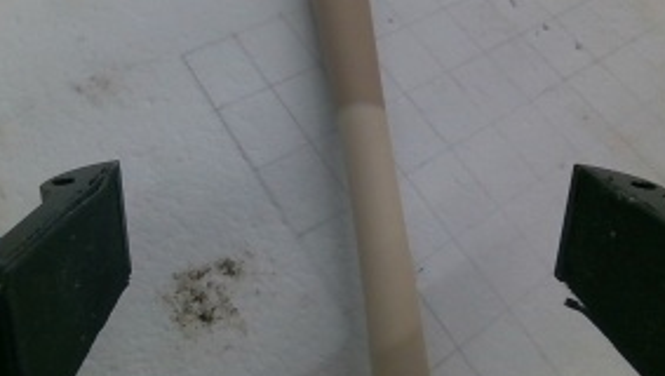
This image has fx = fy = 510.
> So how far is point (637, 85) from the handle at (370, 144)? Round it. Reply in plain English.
It's about 11 centimetres.
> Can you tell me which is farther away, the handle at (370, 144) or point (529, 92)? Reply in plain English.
Point (529, 92) is more distant.
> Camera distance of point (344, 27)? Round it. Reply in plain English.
Looks like 17 centimetres.
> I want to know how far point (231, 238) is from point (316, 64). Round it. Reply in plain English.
I get 7 centimetres.
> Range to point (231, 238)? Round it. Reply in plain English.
Depth: 14 centimetres.
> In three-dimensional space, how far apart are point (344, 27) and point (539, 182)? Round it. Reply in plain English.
Roughly 8 centimetres.
